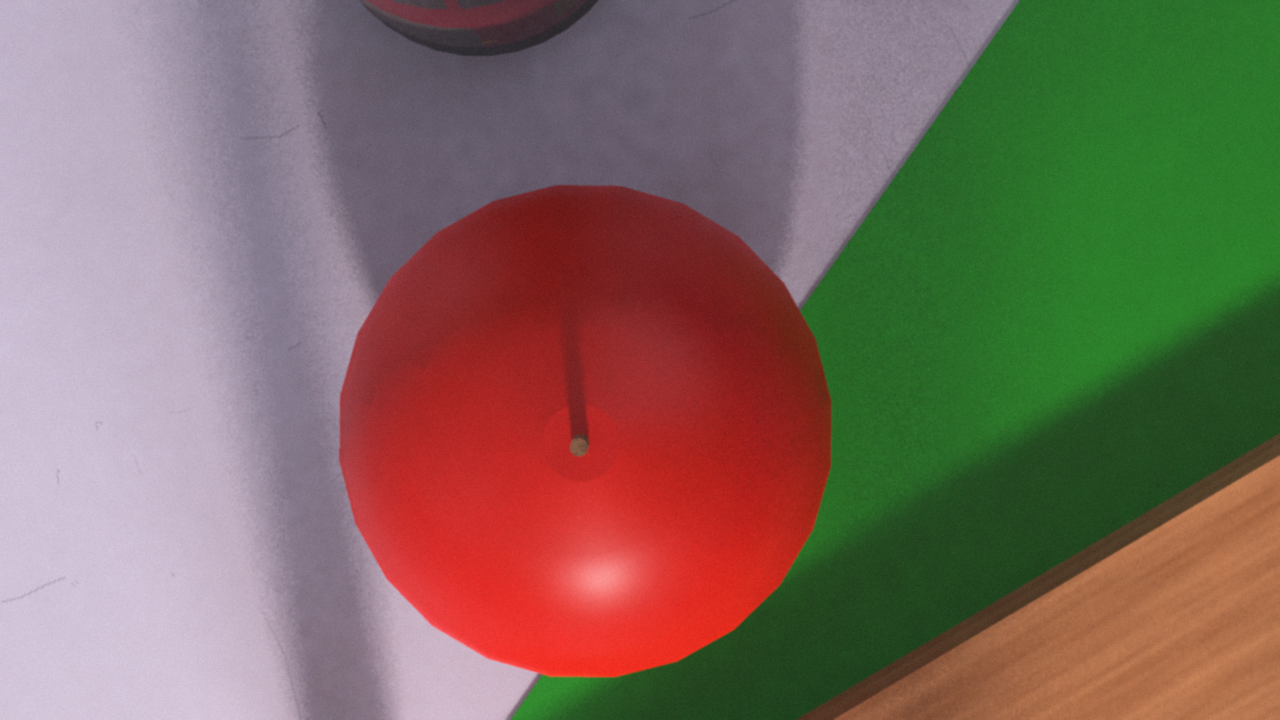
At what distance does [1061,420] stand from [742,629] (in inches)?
2.54

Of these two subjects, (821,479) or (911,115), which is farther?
(911,115)

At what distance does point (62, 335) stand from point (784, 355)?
132 mm

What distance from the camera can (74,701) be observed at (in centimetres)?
41.2

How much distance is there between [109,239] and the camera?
41.1 centimetres

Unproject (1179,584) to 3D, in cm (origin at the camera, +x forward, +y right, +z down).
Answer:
(39.4, 8.8, 3.7)

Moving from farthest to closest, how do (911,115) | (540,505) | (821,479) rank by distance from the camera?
1. (911,115)
2. (821,479)
3. (540,505)

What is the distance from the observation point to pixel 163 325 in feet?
1.348

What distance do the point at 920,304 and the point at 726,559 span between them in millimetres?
79

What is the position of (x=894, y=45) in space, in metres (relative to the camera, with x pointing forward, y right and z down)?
(0.410, 0.043, -0.053)

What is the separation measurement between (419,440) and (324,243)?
0.075 metres

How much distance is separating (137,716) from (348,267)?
8.4 cm

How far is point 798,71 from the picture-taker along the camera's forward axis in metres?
0.410

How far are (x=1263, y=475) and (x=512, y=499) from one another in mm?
130

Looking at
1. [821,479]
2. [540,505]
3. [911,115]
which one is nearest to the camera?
[540,505]

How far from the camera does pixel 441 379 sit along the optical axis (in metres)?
0.346

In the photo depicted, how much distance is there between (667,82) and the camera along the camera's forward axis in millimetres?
410

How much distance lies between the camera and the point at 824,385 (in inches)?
14.50

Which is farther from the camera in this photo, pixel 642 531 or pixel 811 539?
pixel 811 539

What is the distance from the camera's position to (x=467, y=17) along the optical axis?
35.4cm

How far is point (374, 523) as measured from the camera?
358mm

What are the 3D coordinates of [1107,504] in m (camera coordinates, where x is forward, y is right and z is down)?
(0.411, 0.079, 0.024)
